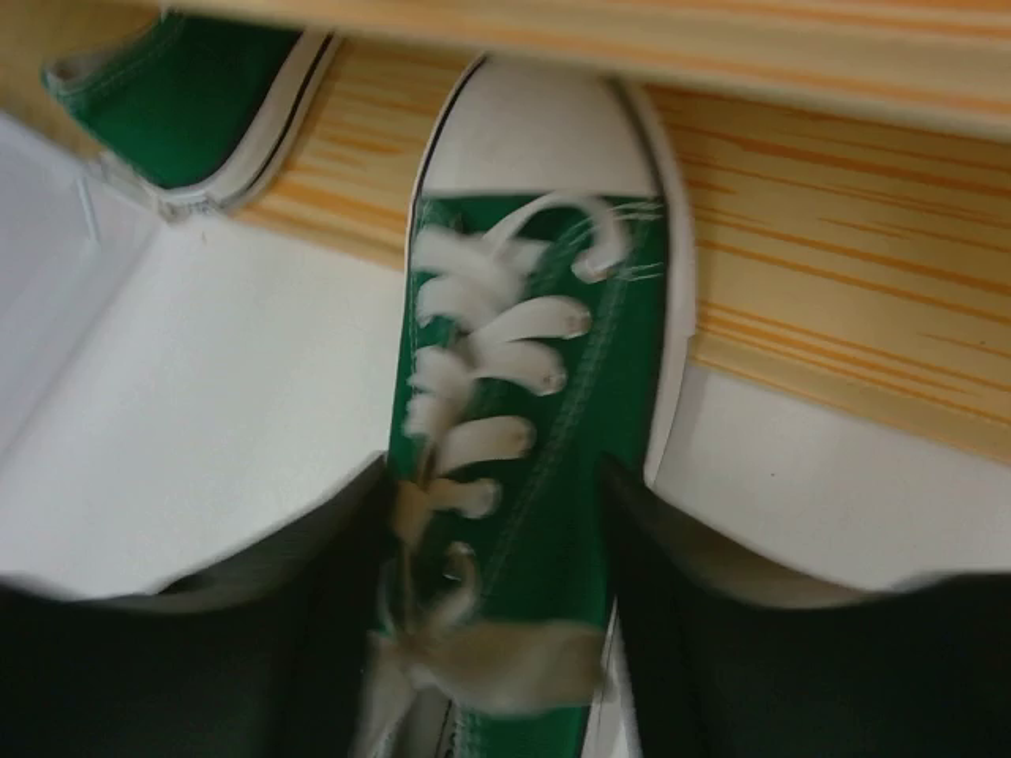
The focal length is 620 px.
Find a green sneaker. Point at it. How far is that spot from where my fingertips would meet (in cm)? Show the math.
Where the fingertips would meet: pixel (494, 467), depth ≈ 14.9 cm
Green sneaker: pixel (198, 101), depth ≈ 22.6 cm
Ahead = object depth − fingertip depth = 22.6 − 14.9 = 7.7 cm
Right of the fingertips ≈ -11.1 cm
Down from the fingertips ≈ -12.4 cm
Straight-line distance = √(ahead² + right² + down²) = √(7.7² + (-11.1)² + (-12.4)²) = 18.3 cm
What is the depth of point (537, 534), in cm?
15.6
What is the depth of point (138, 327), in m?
0.298
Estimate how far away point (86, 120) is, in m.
0.209
